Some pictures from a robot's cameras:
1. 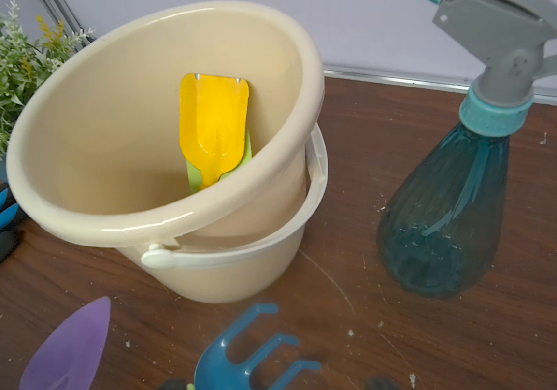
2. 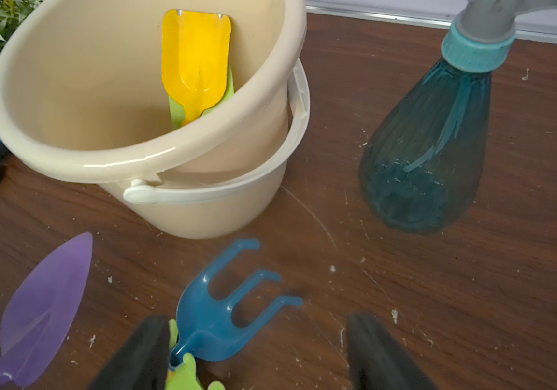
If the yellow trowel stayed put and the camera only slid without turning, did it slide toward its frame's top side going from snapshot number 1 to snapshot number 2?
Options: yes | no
no
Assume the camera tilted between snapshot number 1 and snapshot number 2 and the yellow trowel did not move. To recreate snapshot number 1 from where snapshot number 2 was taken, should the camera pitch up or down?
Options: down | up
up
